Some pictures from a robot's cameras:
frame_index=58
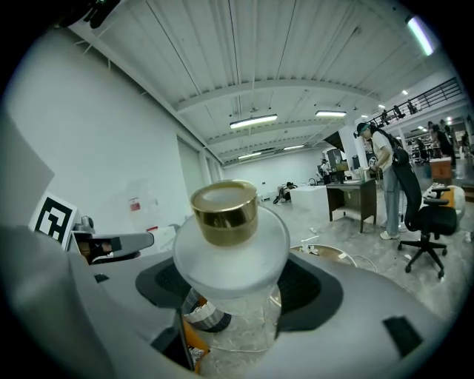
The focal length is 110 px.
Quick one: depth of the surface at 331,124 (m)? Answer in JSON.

{"result_m": 3.47}

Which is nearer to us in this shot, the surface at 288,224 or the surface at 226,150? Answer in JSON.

{"result": "surface at 288,224"}

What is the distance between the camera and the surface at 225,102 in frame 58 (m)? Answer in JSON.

{"result_m": 2.00}

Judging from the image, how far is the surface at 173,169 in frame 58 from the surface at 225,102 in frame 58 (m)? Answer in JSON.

{"result_m": 1.76}

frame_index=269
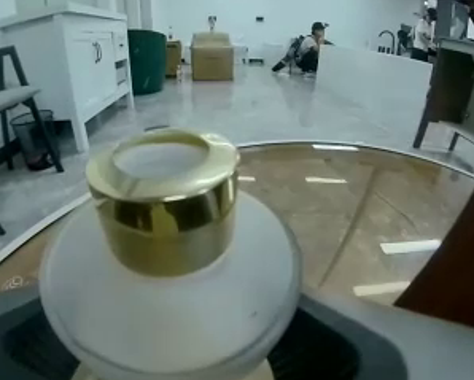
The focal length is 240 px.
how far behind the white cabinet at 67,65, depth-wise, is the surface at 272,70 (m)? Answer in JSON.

{"result_m": 3.25}

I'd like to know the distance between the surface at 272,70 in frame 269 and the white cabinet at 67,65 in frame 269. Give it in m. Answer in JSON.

{"result_m": 3.90}

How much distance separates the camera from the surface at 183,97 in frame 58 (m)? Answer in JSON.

{"result_m": 1.56}

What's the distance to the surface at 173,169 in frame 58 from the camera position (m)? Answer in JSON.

{"result_m": 1.70}

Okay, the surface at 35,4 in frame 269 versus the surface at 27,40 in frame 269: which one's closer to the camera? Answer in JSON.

{"result": "surface at 27,40 in frame 269"}

